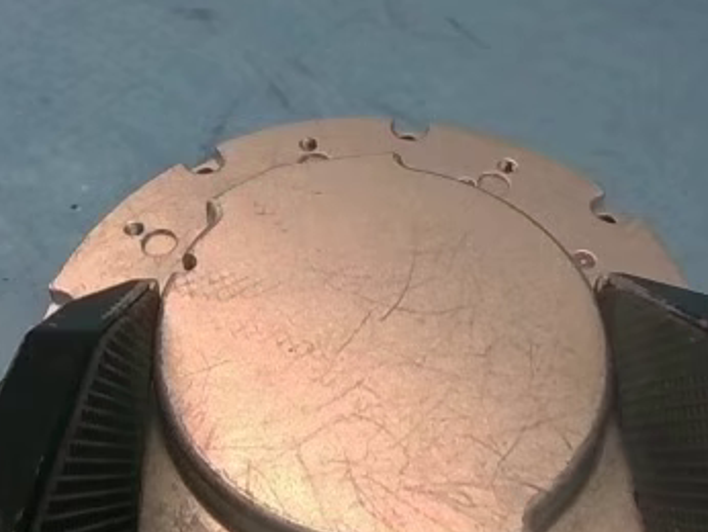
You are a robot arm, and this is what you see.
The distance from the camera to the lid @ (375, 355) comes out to 9.5 cm.
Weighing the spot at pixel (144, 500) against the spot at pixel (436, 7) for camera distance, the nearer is the spot at pixel (144, 500).
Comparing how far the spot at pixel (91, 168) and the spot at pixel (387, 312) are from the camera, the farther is the spot at pixel (91, 168).
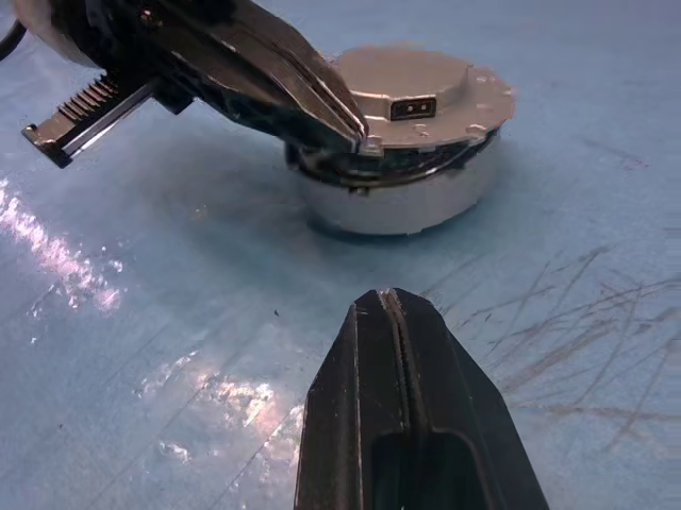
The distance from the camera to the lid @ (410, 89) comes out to 15.3 cm.
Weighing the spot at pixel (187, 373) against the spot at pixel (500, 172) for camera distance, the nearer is the spot at pixel (187, 373).
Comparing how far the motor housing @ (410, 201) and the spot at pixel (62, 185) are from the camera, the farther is the spot at pixel (62, 185).
